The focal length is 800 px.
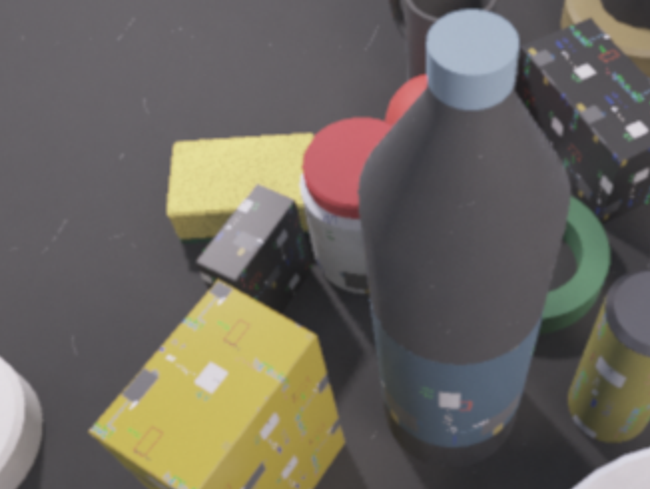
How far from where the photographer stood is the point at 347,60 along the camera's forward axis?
27.70 inches

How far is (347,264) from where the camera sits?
21.16 inches

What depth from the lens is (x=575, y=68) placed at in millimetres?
567

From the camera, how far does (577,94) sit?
1.816 feet

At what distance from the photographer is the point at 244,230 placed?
508mm
